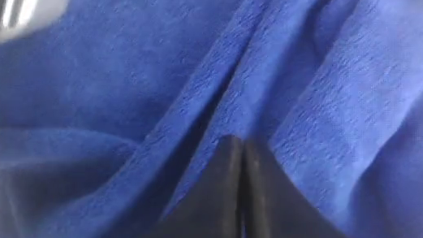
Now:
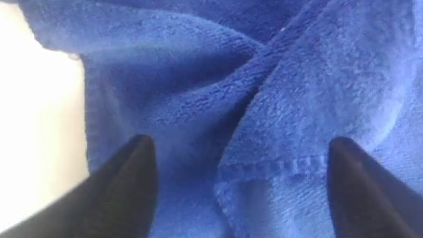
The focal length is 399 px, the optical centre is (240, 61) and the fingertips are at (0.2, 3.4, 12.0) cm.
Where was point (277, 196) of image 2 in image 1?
out of view
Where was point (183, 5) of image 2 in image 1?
[76, 120]
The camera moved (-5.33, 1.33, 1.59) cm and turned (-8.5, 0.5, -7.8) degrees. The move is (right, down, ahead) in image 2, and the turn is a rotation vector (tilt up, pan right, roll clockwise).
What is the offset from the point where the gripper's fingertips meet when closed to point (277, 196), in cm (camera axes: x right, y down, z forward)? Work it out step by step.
In image 1: out of view, so can't triangulate
Depth by eye ≈ 15.1 cm
Right of the camera = (x - centre x) × depth / focal length = (277 - 240) × 15.1 / 399 = 1.4 cm
Down from the camera = (y - centre y) × depth / focal length = (196 - 61) × 15.1 / 399 = 5.1 cm
Offset = (right, down, depth) - fingertips = (1.4, 5.1, 15.1) - (0.2, 3.4, 12.0) = (1.2, 1.7, 3.1) cm
Between the fingers? no
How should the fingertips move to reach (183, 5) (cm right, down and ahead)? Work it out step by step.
In image 1: (76, 120)
Lens distortion: small
Corrected for the turn = (76, 120) rotated by (8.5, -0.5, 7.8) degrees = (71, 38)
Shift in x = 71 - 183 = -112 px
Pixels from centre = 71 - 240 = -169 px
Depth = (focal length × move right - pixels from centre × move ahead) / shift = (399 × (-5.33) - (-169) × 1.59) / (-112) = (-2126.67 - (-268.71)) / (-112) = -1857.96 / (-112) = 16.6 cm
Right of the camera = (x - centre x) × depth / focal length = (183 - 240) × 16.6 / 399 = -2.4 cm
Down from the camera = (y - centre y) × depth / focal length = (5 - 61) × 16.6 / 399 = -2.3 cm
Offset = (right, down, depth) - fingertips = (-2.4, -2.3, 16.6) - (0.2, 3.4, 12.0) = (-2.6, -5.7, 4.6) cm
Between the fingers? no
